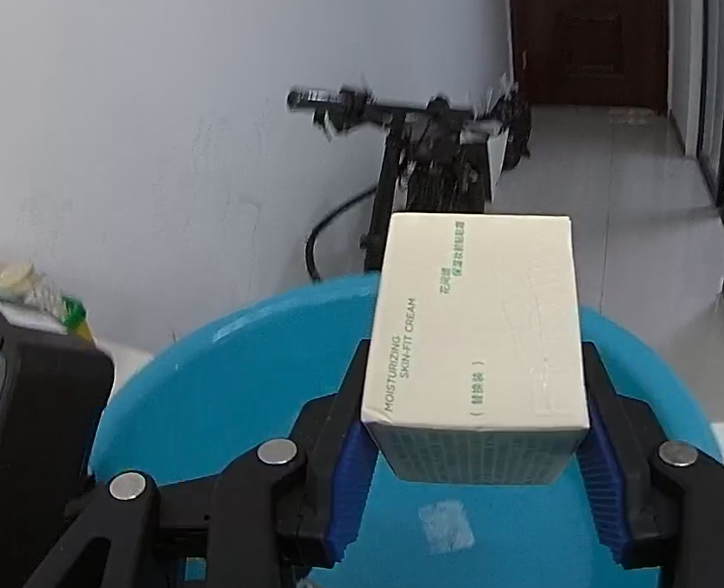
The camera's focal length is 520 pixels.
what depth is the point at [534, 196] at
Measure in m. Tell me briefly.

2.39 m from the camera.

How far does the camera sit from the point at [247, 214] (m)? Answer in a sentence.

I'd estimate 1.20 m.

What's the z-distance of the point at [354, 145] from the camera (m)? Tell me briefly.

Estimated at 1.62 m.

